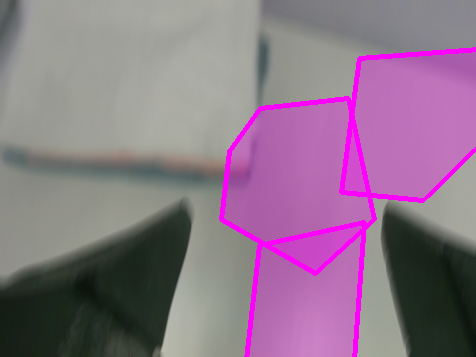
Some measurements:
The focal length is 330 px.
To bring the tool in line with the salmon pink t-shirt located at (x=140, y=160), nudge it left.
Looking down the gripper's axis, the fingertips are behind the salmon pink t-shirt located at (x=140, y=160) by fifteen centimetres.
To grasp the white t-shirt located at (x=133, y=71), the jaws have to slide left.
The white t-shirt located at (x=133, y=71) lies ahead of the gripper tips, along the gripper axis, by twenty-three centimetres.
